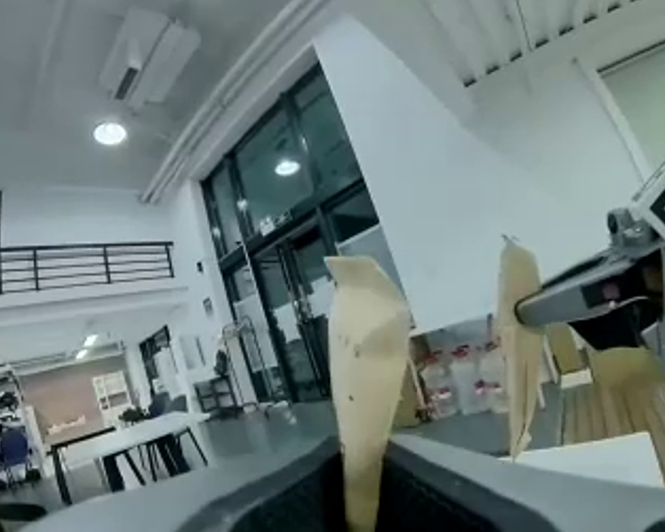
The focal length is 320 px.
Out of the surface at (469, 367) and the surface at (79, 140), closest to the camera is the surface at (469, 367).
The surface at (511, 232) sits 262 cm from the camera.
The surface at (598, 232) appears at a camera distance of 216 cm.
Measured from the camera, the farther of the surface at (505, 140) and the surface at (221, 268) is the surface at (221, 268).
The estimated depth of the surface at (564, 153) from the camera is 228 cm.
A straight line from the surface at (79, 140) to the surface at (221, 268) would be 394 cm long.
